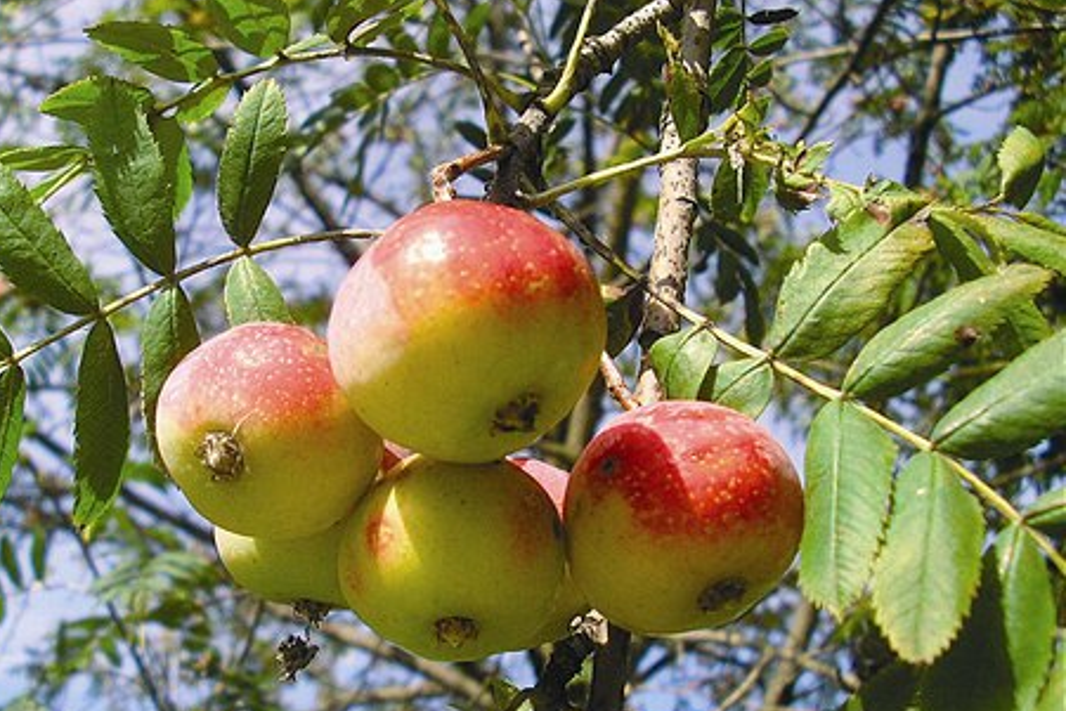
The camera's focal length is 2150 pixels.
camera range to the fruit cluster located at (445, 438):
25 centimetres
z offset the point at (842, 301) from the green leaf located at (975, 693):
5 centimetres
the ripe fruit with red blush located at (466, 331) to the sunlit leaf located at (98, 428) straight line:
6 centimetres
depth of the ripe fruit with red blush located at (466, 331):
24 centimetres
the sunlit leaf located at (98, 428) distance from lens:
28 centimetres
